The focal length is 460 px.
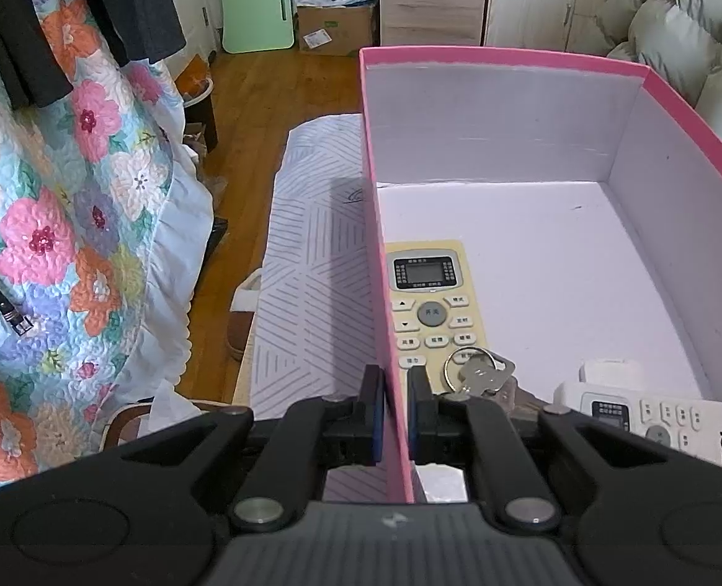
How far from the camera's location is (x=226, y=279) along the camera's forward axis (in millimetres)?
1223

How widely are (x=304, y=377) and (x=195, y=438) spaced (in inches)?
6.21

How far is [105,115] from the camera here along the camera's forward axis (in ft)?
2.606

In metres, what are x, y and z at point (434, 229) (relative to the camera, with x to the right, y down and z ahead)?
(0.048, -0.042, 0.300)

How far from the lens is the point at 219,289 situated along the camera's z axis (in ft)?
3.941

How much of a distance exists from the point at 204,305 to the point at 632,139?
109.2cm

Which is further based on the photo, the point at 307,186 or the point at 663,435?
the point at 307,186

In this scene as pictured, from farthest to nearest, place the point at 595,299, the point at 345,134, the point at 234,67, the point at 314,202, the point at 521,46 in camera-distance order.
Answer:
the point at 234,67 → the point at 521,46 → the point at 345,134 → the point at 314,202 → the point at 595,299

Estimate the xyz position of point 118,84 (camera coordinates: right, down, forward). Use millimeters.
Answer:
(-509, -420, 791)

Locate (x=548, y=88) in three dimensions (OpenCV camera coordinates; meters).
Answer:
(0.121, -0.133, 0.263)

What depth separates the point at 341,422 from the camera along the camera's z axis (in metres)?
0.101

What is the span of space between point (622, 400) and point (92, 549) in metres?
0.225

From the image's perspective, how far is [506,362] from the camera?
0.718ft

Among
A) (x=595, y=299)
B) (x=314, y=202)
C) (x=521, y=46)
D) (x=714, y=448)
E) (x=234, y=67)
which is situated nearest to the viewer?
(x=714, y=448)

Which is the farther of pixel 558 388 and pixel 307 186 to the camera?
pixel 307 186

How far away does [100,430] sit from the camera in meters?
0.837

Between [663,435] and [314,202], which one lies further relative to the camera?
[314,202]

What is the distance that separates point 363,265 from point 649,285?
7.54 inches

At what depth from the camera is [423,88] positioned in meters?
0.266

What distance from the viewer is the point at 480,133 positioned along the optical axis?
0.294 meters

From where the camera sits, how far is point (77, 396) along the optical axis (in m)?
0.764

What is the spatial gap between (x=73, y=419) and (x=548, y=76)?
92.7 centimetres

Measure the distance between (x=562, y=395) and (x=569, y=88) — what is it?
0.198 meters
